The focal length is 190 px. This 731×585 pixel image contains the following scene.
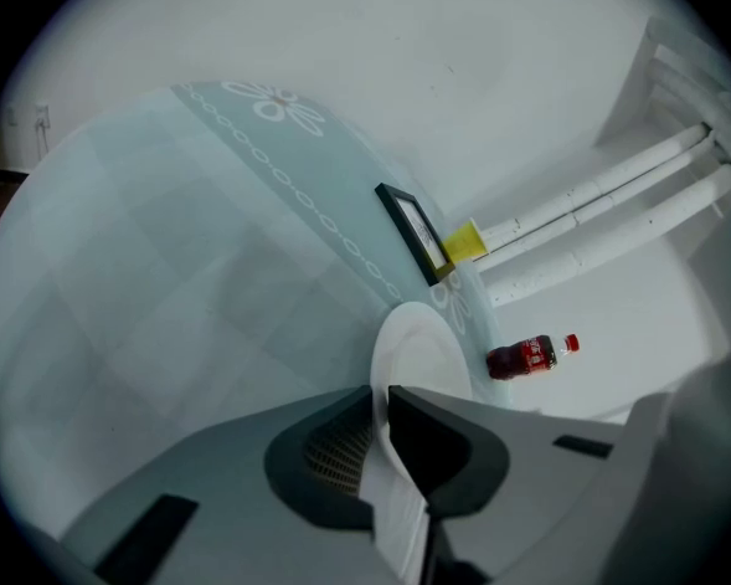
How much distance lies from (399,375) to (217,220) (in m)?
0.156

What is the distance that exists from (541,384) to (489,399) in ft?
1.795

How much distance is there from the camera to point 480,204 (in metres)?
0.741

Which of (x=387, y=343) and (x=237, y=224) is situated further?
(x=387, y=343)

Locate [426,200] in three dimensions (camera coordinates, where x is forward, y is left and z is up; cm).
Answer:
(43.3, -15.1, 23.3)

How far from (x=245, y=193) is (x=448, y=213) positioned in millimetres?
914

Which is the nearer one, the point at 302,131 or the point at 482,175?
the point at 302,131

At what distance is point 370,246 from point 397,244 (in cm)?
5.6

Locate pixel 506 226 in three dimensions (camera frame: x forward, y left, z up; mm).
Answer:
(306, -278, 133)

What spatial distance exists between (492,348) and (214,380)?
17.70 inches

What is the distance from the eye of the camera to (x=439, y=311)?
0.740 feet

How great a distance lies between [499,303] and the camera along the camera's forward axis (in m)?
0.529

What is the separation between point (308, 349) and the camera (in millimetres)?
95

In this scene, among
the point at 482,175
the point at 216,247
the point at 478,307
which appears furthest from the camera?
the point at 482,175

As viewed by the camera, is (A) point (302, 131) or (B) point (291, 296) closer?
(B) point (291, 296)

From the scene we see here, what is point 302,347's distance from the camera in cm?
9.3

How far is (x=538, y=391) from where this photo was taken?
495 mm

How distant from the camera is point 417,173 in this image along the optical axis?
616 millimetres

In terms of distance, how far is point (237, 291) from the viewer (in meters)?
0.081

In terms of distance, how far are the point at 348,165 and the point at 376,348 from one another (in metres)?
0.228

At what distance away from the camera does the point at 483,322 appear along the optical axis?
365mm

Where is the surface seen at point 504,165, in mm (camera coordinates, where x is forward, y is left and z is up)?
(573, -560, 527)

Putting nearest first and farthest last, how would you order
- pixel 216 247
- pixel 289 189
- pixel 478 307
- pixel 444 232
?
pixel 216 247
pixel 289 189
pixel 478 307
pixel 444 232
